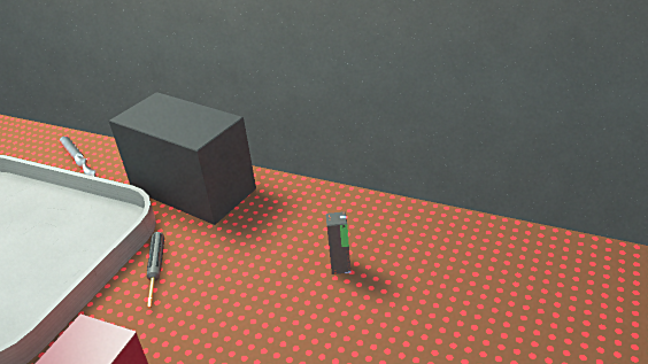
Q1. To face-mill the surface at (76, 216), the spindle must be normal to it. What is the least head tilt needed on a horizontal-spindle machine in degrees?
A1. Approximately 90 deg.

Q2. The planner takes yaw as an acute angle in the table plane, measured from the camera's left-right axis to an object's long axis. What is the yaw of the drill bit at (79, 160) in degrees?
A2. Approximately 52 deg.

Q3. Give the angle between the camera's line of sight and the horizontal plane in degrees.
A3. Approximately 37 deg.

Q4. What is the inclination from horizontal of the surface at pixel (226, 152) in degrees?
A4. Approximately 90 deg.

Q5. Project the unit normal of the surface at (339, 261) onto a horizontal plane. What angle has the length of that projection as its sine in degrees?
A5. Approximately 90 deg.

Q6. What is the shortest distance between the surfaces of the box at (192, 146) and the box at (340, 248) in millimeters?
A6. Approximately 127 mm.

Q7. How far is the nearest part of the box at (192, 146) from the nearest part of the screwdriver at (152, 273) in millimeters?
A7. Approximately 39 mm.

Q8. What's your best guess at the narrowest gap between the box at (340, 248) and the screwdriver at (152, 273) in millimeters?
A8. Approximately 151 mm.

